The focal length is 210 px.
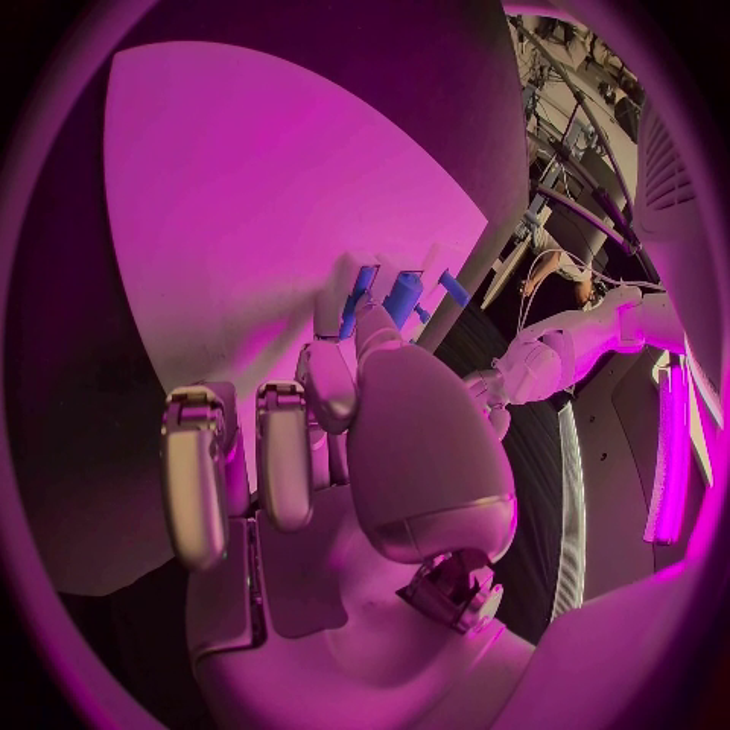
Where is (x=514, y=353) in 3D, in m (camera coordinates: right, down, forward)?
(0.284, -0.014, 0.311)

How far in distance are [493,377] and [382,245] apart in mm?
327

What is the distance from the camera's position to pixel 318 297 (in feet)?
0.404

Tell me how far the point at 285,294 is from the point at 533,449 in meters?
2.063

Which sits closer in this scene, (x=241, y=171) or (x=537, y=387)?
(x=241, y=171)

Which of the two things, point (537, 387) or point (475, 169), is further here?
point (537, 387)

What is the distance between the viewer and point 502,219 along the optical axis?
0.315 meters

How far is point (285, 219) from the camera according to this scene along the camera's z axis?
0.254 ft

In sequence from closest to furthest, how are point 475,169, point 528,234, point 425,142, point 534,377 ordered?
point 425,142 → point 475,169 → point 534,377 → point 528,234

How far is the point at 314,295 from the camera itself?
0.397ft

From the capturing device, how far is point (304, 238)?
9.1cm

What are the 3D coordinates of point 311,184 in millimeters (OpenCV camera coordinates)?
(-21, -62, 75)

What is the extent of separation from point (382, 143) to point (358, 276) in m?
0.062

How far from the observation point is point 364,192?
9.6 centimetres

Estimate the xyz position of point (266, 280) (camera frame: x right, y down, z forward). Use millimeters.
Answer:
(-45, -32, 91)

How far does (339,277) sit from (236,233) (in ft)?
0.226

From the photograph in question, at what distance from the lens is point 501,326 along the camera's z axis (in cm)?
203.8

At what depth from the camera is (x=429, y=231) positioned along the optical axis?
16.4 centimetres

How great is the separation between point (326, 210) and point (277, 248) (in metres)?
0.028

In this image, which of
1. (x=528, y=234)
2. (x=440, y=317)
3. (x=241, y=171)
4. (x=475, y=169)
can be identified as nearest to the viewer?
(x=241, y=171)

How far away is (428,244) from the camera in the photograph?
175mm

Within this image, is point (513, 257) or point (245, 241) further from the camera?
point (513, 257)

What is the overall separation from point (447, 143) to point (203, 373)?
196 millimetres
